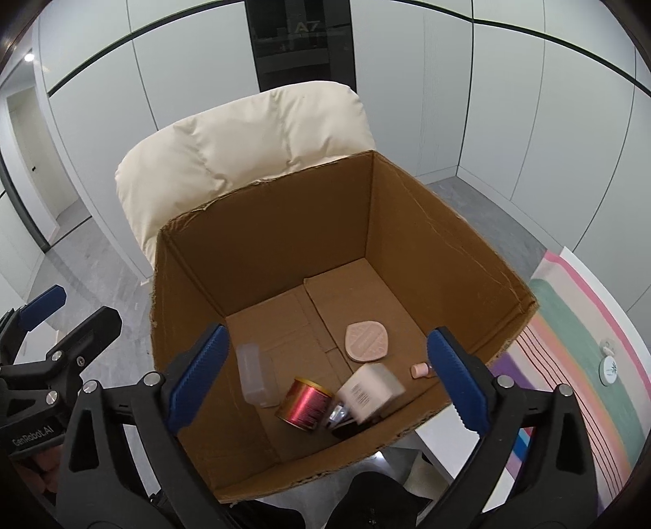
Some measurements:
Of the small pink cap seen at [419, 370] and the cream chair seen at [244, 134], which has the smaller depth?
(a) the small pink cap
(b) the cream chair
a
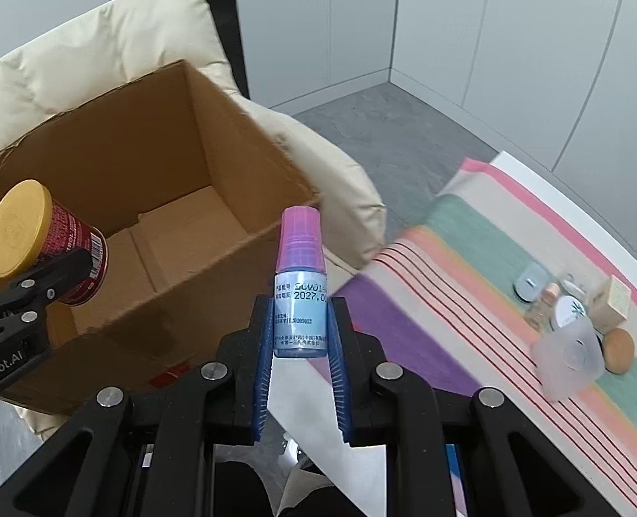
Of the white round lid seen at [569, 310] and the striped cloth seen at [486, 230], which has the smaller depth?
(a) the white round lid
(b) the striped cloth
a
